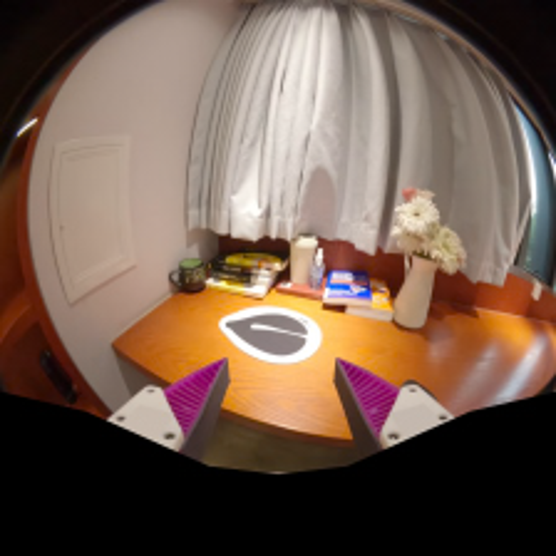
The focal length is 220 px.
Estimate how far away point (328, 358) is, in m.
0.46
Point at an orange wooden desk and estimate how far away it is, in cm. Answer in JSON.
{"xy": [373, 353], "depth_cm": 47.3}
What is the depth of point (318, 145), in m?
0.51
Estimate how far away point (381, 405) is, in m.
0.09
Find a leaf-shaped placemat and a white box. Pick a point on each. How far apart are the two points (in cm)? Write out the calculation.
Leaf-shaped placemat: pixel (266, 331), depth ≈ 54.1 cm
White box: pixel (304, 261), depth ≈ 69.9 cm
Difference across the image ≈ 21.8 cm
Depth difference = 69.9 - 54.1 = 15.8 cm
Straight-line distance = √(difference across the image² + depth difference²) = √(21.8² + 15.8²) = 26.9 cm
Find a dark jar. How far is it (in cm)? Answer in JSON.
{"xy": [189, 271], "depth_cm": 64.6}
